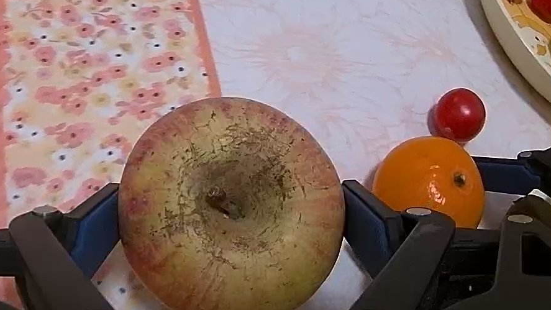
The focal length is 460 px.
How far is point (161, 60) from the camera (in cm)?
24.0
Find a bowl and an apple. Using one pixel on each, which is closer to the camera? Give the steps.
Bowl: pixel (532, 59), depth ≈ 27.7 cm
Apple: pixel (228, 199), depth ≈ 12.4 cm
Compare the depths: 12.4 < 27.7
Closer to the camera: apple
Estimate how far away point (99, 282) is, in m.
0.173
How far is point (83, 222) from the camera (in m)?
0.114
